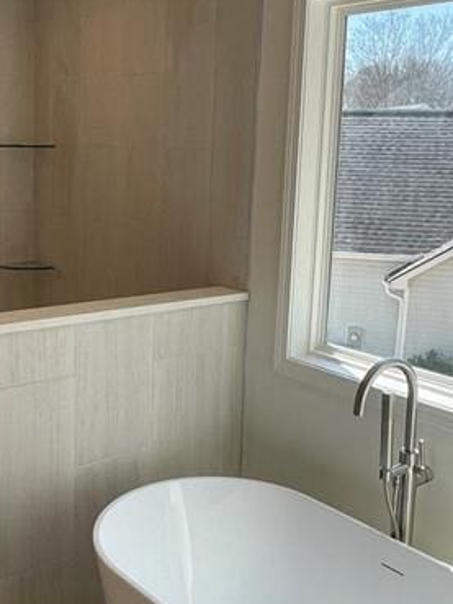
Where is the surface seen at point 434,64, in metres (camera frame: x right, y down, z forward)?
(0.60, -0.69, 2.30)

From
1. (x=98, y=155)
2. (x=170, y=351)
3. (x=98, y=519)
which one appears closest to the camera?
(x=98, y=519)

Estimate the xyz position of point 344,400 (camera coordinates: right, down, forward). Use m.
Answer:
(0.37, 0.31, 2.51)

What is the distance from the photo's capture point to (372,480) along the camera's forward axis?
2.47m

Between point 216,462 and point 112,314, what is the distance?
0.76 meters

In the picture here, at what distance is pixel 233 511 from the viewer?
246cm

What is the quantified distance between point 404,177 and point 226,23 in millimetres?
845

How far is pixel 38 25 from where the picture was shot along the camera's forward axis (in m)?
3.61

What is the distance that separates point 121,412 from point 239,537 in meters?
0.54

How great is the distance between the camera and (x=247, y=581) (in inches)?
96.8

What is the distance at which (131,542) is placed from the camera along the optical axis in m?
2.28

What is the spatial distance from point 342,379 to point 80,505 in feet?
3.06

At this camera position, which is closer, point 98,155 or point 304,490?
point 304,490

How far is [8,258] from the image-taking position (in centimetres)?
376

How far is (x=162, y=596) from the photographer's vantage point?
2.34m

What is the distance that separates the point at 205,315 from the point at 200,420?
0.38 metres

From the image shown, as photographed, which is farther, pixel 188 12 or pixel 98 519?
pixel 188 12

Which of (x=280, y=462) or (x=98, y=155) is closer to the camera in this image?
(x=280, y=462)

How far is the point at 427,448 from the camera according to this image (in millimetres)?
2285

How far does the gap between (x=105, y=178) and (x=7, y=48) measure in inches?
34.9

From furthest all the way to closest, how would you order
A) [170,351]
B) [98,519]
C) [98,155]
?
1. [98,155]
2. [170,351]
3. [98,519]

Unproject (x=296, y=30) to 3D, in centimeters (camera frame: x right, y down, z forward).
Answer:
(22, -86, 246)

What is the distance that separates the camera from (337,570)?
2.29 metres
